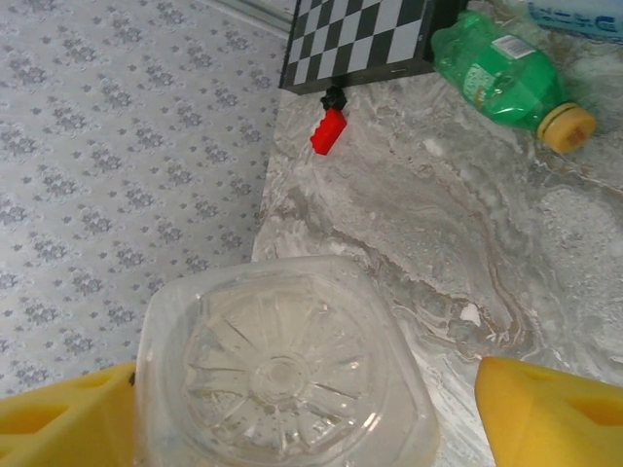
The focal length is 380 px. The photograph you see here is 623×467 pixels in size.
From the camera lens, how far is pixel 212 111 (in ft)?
2.51

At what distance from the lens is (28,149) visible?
2.054 feet

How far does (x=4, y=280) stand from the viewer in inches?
25.05

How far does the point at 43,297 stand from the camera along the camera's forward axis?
66.8cm

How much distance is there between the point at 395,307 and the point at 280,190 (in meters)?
0.37

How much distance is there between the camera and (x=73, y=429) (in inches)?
2.49

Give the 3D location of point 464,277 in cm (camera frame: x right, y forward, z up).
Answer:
(14.2, 35.5, -4.1)

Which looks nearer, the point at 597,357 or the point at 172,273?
the point at 597,357

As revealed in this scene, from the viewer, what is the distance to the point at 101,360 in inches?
28.82

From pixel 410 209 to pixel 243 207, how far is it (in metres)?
0.48

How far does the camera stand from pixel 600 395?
0.231ft

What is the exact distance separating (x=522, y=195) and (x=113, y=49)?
2.281 feet

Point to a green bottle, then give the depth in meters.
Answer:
(496, 73), 0.284 meters

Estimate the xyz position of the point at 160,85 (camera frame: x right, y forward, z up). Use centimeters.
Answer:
(-28.7, 70.9, 28.0)

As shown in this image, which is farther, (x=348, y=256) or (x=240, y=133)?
(x=240, y=133)

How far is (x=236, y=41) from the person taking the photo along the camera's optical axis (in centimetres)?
76.5

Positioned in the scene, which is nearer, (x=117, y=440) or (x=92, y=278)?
(x=117, y=440)

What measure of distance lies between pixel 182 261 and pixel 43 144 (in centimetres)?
31.5
